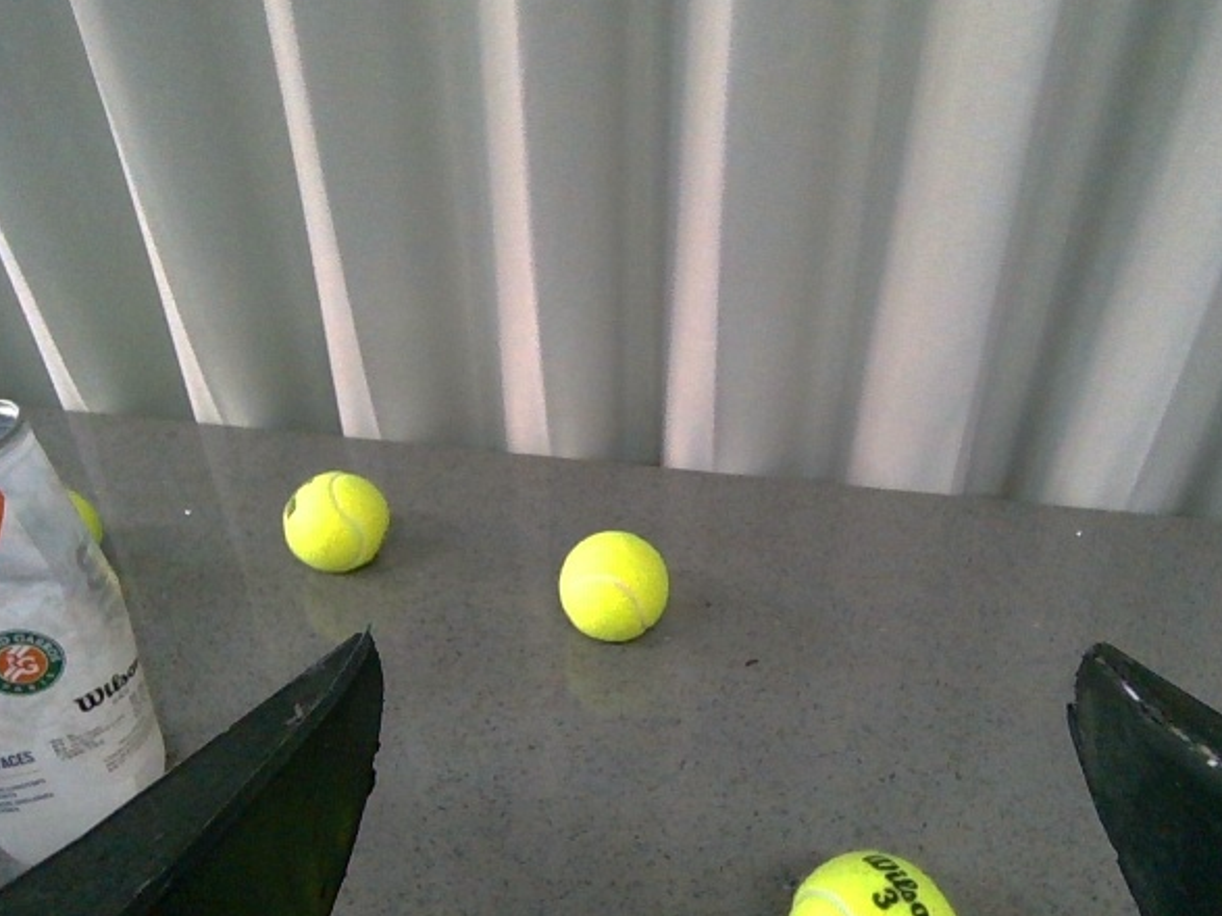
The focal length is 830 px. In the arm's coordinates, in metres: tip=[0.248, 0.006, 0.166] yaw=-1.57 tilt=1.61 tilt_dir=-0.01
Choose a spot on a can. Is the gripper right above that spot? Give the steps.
Can: pixel (53, 667)
Going straight down, the gripper lands: below the image
Error right in the image ~ -0.236 m
Error up in the image ~ 0.165 m
Image right, in the arm's axes = (cos(yaw), sin(yaw)) = (cos(-1.57), sin(-1.57)) = (0.001, -1.000)
Image up, in the arm's axes = (-sin(yaw), cos(yaw)) = (1.000, 0.001)
Move = error right * image right + error up * image up = -0.236 * (0.001, -1.000) + 0.165 * (1.000, 0.001) = (0.165, 0.236) m
Target = tip + move = (0.248, 0.006) + (0.165, 0.236) = (0.413, 0.242) m
Distance to move = sqrt(0.165**2 + 0.236**2) = 0.288 m
Lined up (within 0.02 m)? 0.288 >= 0.02, so no
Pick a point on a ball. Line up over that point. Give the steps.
Ball: pixel (875, 912)
Going straight down, the gripper lands: below the image
Error right in the image ~ 0.071 m
Error up in the image ~ 0.110 m
Image right, in the arm's axes = (cos(yaw), sin(yaw)) = (cos(-1.57), sin(-1.57)) = (0.001, -1.000)
Image up, in the arm's axes = (-sin(yaw), cos(yaw)) = (1.000, 0.001)
Move = error right * image right + error up * image up = 0.071 * (0.001, -1.000) + 0.110 * (1.000, 0.001) = (0.110, -0.071) m
Target = tip + move = (0.248, 0.006) + (0.110, -0.071) = (0.358, -0.065) m
Distance to move = sqrt(0.110**2 + (-0.071)**2) = 0.131 m
Lined up to begin with (within 0.02 m)? 0.131 >= 0.02, so no
